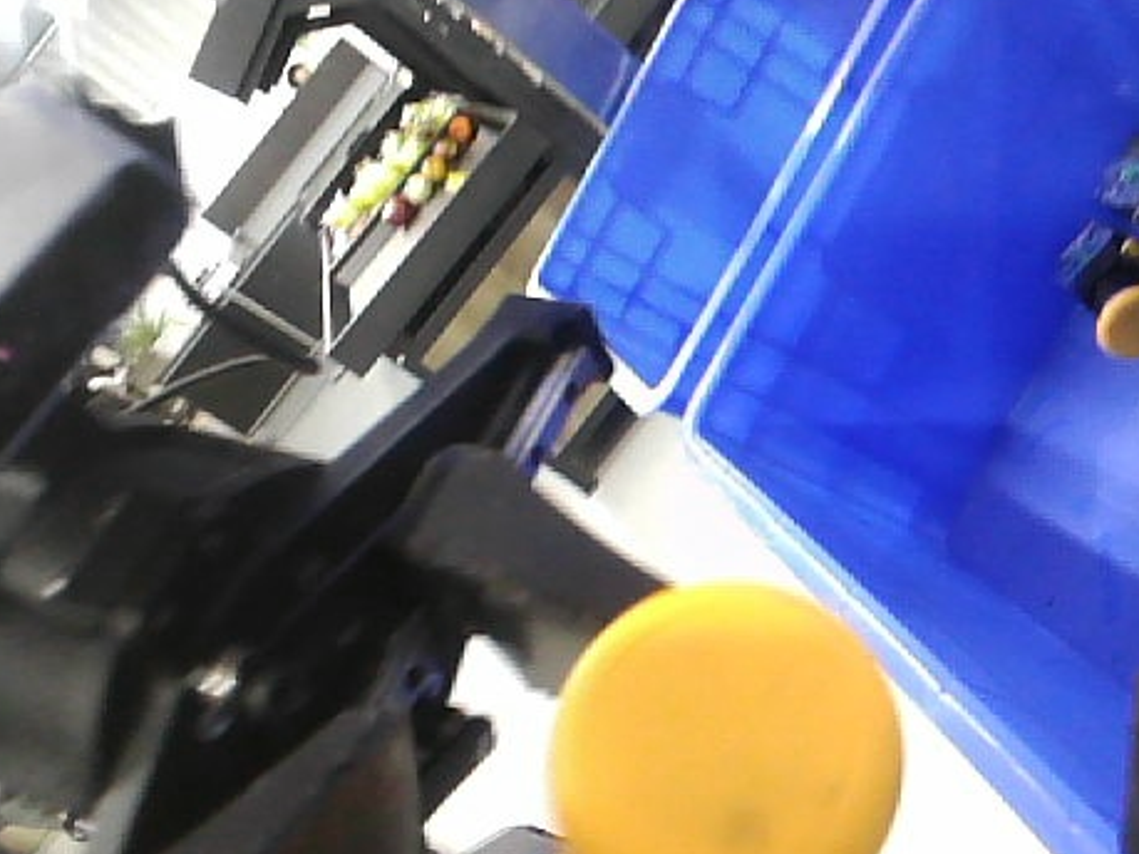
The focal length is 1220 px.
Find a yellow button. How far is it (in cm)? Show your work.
Pixel: (723, 748)
Opposite edges: (552, 772), (899, 772)
Size in pixels = 899 - 552 = 347 px
Real size ~ 3.6 cm
Depth = focal length * real size / size in pixels = 1220 * 3.6 / 347 = 12.7 cm
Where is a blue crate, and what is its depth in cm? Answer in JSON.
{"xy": [911, 408], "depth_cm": 62.2}
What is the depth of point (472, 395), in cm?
21.5
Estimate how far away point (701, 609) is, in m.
0.136
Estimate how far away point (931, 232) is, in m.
0.597
